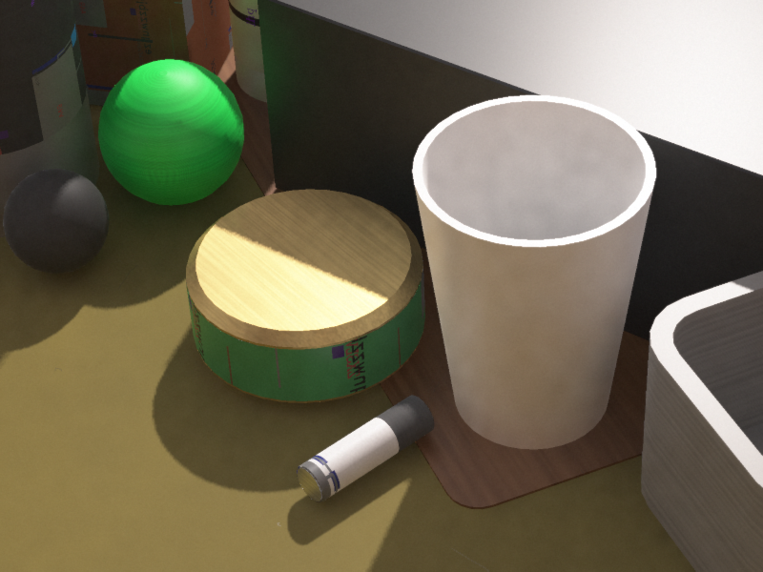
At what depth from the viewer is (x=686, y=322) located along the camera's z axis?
2.160 ft

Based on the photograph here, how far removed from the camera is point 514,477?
70.0 centimetres

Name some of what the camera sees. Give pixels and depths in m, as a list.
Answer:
- can [306, 296]: 0.720 m
- cup [533, 295]: 0.649 m

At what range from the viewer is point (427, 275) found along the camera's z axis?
778 millimetres

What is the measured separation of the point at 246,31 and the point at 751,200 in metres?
0.255

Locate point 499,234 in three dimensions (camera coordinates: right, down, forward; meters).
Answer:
(0.041, -0.018, 0.717)

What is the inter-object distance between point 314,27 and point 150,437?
0.526 ft

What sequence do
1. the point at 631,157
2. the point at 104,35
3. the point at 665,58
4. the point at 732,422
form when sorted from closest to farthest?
the point at 732,422
the point at 631,157
the point at 665,58
the point at 104,35

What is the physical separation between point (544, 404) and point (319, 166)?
6.18 inches

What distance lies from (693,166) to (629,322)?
8.3cm

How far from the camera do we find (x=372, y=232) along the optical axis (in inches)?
29.31

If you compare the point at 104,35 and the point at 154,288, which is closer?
the point at 154,288

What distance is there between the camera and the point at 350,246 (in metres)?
0.739

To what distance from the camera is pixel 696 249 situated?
70.5 cm

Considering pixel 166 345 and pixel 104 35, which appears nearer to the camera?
pixel 166 345

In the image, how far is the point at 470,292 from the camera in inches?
25.94

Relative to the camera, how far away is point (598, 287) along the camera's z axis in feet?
2.148

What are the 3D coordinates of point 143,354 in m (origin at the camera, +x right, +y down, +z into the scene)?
(-0.087, 0.025, 0.754)
